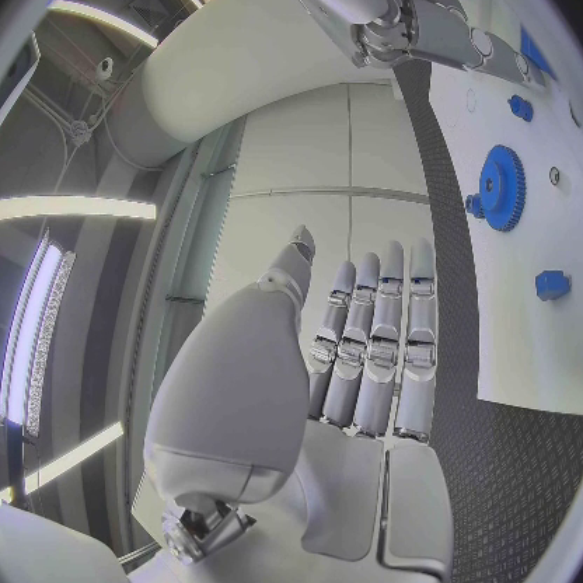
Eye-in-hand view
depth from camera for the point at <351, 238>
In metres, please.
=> Relative to the camera, the point at <351, 238> sits at a depth of 1.05 metres.
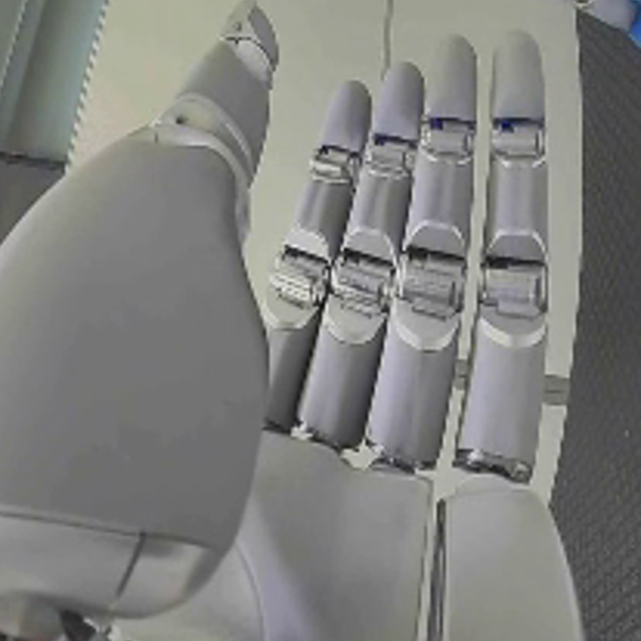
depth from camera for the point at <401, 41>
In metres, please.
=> Relative to the camera, the point at <401, 41> sits at a depth of 0.98 metres.
